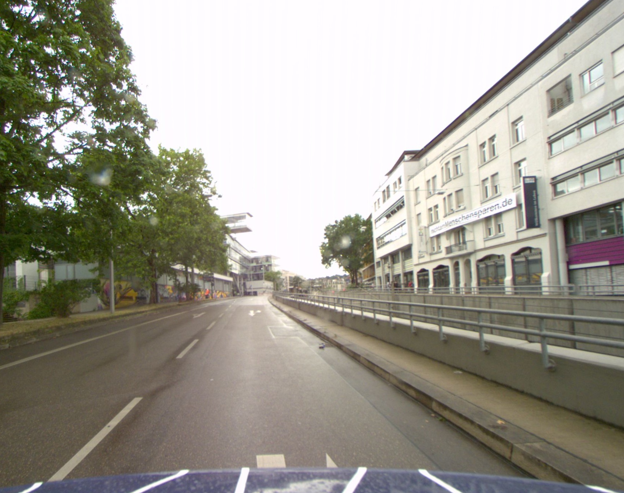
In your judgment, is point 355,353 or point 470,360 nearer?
point 470,360

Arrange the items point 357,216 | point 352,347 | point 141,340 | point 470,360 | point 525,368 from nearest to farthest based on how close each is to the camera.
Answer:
point 525,368, point 470,360, point 352,347, point 141,340, point 357,216

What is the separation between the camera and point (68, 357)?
8.09 metres

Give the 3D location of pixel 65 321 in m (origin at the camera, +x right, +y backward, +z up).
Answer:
(-11.97, -14.53, -3.54)

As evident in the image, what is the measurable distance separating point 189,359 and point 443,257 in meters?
39.7

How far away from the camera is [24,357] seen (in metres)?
8.08

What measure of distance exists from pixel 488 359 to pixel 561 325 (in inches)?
445

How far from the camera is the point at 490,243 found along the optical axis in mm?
36159

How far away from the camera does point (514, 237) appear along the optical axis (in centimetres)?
3325

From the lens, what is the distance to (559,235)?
97.9 ft

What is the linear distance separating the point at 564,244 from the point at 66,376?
107 ft

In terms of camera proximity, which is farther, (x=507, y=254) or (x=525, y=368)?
(x=507, y=254)

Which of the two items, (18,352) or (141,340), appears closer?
(18,352)

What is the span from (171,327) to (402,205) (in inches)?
1722

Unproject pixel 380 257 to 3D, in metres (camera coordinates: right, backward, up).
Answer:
(11.27, -64.91, -2.41)

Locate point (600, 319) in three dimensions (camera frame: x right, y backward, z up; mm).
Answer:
(8921, -12793, -2450)

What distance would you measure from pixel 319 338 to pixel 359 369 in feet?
13.4

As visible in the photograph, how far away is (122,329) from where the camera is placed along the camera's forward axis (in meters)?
14.6

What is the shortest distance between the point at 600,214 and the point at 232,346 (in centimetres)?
2997

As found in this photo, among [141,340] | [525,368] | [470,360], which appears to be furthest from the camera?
[141,340]

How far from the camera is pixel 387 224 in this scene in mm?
59365

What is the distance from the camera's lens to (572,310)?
45.5 ft

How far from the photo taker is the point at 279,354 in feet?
28.3
